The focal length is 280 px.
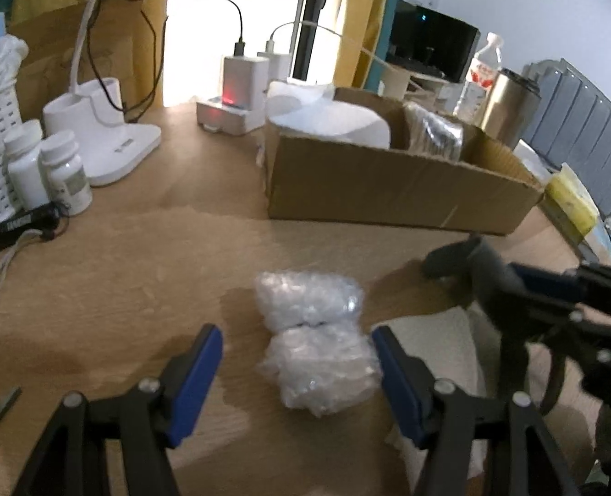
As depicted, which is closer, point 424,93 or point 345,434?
point 345,434

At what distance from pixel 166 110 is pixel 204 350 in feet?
1.114

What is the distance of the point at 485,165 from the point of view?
0.912ft

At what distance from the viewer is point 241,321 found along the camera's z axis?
0.139 metres

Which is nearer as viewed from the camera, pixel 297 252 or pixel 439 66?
pixel 297 252

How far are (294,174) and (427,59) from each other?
1.873 m

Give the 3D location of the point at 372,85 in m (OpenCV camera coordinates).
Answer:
(0.281, -0.673, 1.000)

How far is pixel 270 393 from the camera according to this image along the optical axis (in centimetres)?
11.7

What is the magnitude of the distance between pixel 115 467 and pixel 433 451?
126mm

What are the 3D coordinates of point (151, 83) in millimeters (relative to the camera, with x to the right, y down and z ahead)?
(-194, -216, 277)

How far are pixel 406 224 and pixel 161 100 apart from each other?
17.12 inches

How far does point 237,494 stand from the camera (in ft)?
0.265

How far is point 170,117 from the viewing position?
0.291 meters

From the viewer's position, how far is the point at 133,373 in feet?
0.348

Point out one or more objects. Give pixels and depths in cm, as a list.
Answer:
- cardboard box (388,193): 18.1 cm
- table (149,285): 14.1 cm

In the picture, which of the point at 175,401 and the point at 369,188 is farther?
the point at 369,188

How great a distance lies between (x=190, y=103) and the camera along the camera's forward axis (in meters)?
0.329

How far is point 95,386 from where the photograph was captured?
95 millimetres
